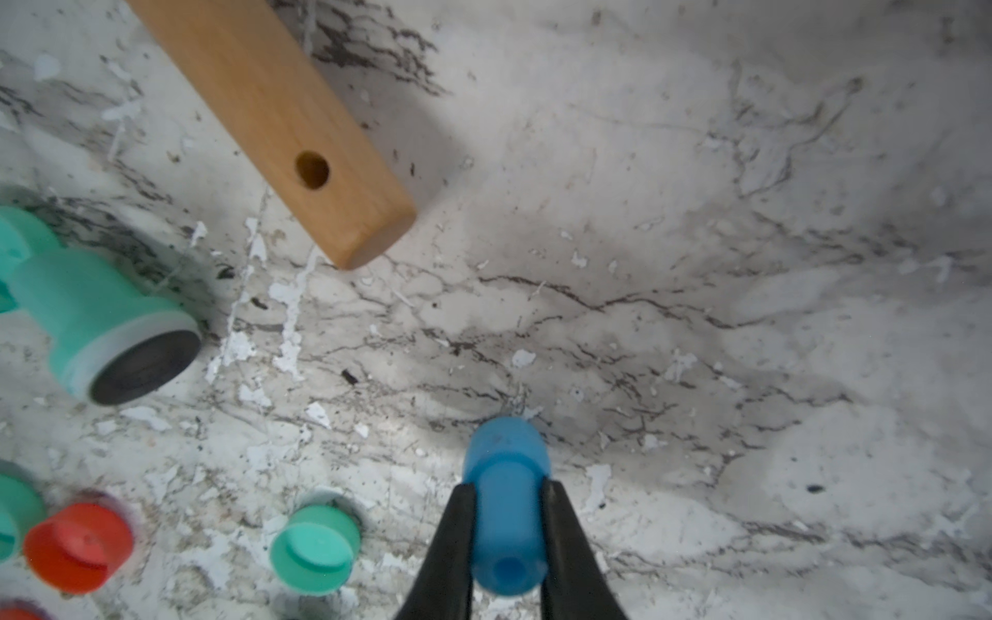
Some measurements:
**Question:** For a two-finger grasp, how wide is the teal cap located at (x=315, y=547) in metres?
**Answer:** 0.026

**Question:** which one is more distant the teal cap located at (x=315, y=547) or the wooden handle located at (x=229, y=44)
**Answer:** teal cap

**Question:** The wooden handle located at (x=229, y=44) and the teal cap located at (x=315, y=547): distance in metres?
**Answer:** 0.133

